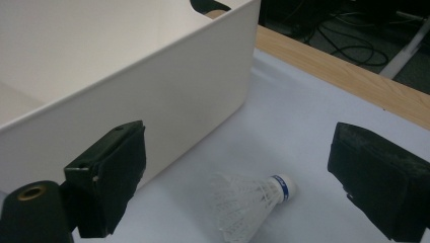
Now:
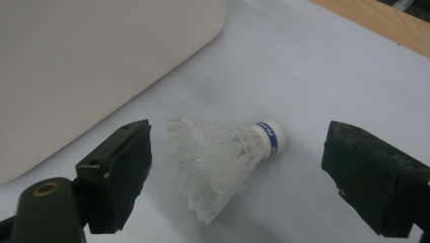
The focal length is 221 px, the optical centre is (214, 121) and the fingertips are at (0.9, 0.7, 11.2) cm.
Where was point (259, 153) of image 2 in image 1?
[275, 199]
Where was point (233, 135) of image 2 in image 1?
[256, 186]
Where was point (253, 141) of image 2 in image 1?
[270, 190]
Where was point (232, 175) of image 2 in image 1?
[256, 215]
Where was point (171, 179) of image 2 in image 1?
[210, 218]
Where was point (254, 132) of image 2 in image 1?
[270, 183]
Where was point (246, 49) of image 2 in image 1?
[264, 116]
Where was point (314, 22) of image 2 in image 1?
[315, 92]
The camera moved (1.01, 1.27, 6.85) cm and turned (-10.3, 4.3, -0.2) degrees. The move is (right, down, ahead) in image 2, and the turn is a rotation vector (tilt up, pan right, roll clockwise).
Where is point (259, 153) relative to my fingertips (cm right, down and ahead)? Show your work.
In image 1: (275, 199)
Lens distortion: small
Without the rotation = (275, 199) rotated by (10.3, -4.3, 0.2) degrees = (255, 156)
Disparity in x = 255 - 259 = -4 px, too small to triangulate
Depth ≈ 14.3 cm
Right of the camera = (x - centre x) * depth / focal length = (259 - 214) * 14.3 / 221 = 2.9 cm
Down from the camera = (y - centre y) * depth / focal length = (153 - 121) * 14.3 / 221 = 2.1 cm
From the fingertips = (right, down, depth) - fingertips = (2.9, 2.1, 14.3) - (0.9, 0.7, 11.2) = (2.0, 1.4, 3.1) cm
If I closed now, would that point be between the fingertips? no
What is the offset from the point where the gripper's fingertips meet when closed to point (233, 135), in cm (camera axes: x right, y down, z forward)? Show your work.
In image 1: (256, 186)
Lens distortion: small
Without the rotation = (256, 186) rotated by (10.3, -4.3, 0.2) degrees = (238, 144)
Disparity in y = 144 - 135 = 9 px, too small to triangulate
Depth ≈ 12.8 cm
Right of the camera = (x - centre x) * depth / focal length = (233 - 214) * 12.8 / 221 = 1.1 cm
Down from the camera = (y - centre y) * depth / focal length = (135 - 121) * 12.8 / 221 = 0.8 cm
From the fingertips = (right, down, depth) - fingertips = (1.1, 0.8, 12.8) - (0.9, 0.7, 11.2) = (0.2, 0.1, 1.6) cm
If I closed now, would that point be between the fingertips? maybe
